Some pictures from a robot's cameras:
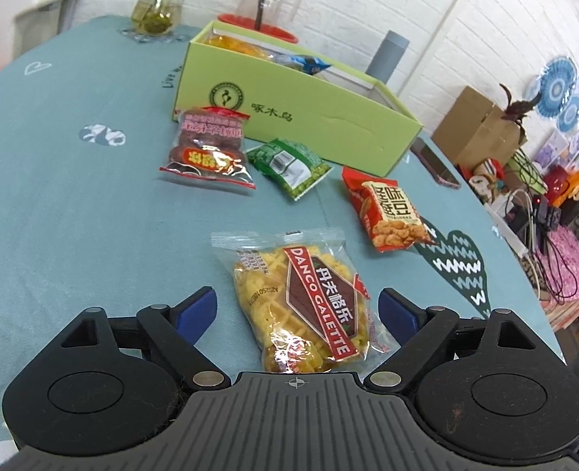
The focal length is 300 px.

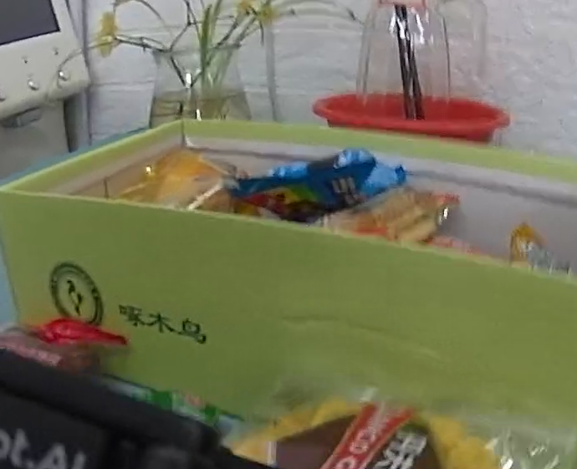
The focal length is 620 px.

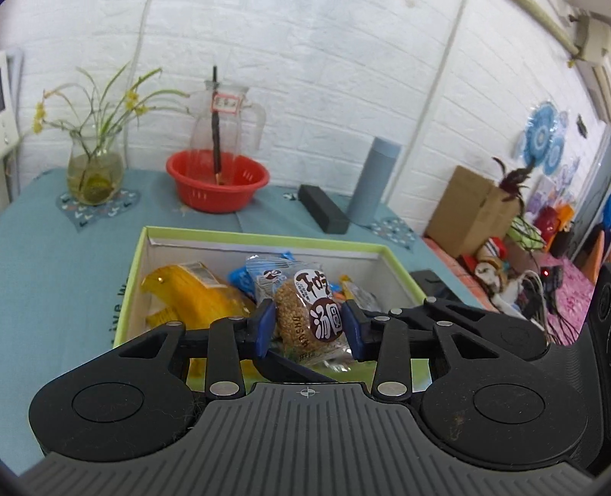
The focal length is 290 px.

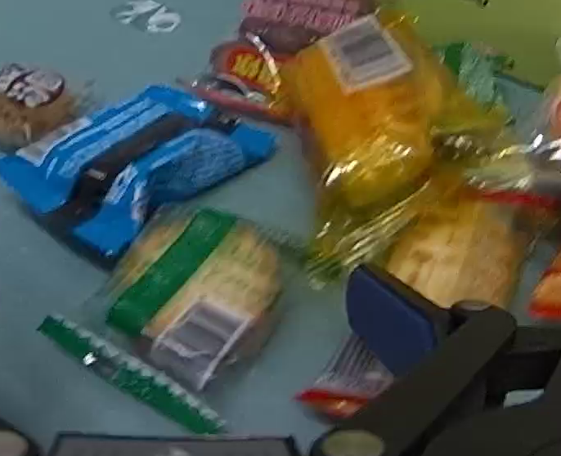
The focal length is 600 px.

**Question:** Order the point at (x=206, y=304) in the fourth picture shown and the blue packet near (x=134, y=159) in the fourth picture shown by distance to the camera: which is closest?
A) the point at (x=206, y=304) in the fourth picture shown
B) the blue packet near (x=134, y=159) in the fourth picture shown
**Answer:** A

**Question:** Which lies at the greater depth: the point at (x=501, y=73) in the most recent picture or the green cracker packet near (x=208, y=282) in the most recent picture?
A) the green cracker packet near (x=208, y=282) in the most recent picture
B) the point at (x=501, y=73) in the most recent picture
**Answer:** B

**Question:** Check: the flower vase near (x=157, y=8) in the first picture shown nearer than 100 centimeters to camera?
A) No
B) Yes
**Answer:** B

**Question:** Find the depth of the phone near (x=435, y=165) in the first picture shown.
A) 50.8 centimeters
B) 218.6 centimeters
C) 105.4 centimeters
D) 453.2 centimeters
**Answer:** A

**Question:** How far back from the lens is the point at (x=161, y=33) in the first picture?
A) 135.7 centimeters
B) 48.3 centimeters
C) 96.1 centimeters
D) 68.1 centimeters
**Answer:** B

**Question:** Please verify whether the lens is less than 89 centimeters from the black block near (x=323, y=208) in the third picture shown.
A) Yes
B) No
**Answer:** A

